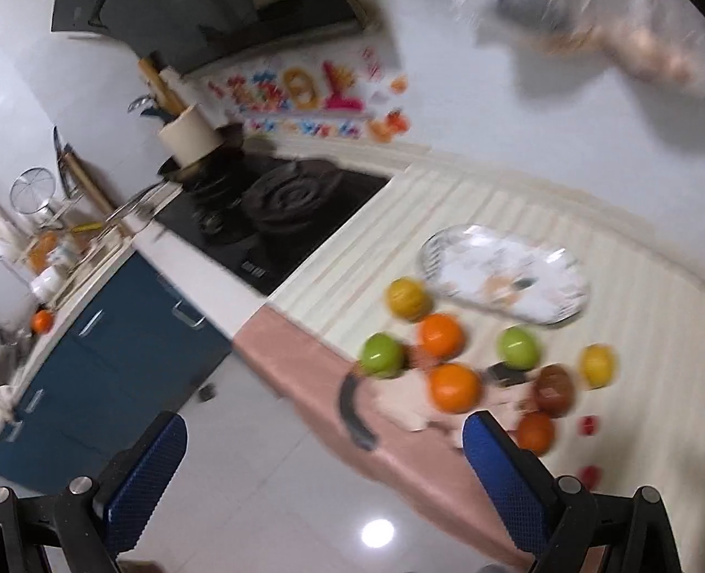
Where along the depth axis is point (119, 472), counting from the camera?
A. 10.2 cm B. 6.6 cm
B
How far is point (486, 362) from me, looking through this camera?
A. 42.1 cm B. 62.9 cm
A
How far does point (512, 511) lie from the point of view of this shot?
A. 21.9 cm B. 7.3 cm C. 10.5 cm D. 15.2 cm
B
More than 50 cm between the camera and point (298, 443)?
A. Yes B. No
A
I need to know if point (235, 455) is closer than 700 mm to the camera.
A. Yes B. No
B
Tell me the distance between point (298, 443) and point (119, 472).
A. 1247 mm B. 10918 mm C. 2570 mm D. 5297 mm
A
